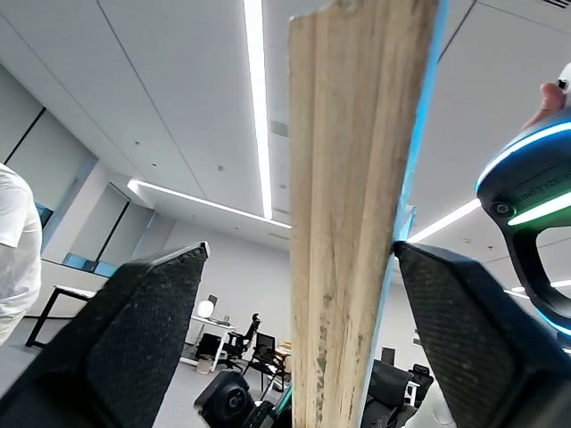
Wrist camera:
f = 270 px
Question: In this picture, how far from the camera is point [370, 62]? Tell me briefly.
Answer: 69 mm, roughly.

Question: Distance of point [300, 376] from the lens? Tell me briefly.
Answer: Close to 120 mm.

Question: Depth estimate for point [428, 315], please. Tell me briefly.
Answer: Its depth is about 77 mm.

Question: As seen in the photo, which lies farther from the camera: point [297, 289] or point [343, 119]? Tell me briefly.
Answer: Farther: point [297, 289]

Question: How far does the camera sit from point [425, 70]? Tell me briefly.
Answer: Looks like 66 mm.

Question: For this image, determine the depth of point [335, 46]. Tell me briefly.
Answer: About 70 mm from the camera.

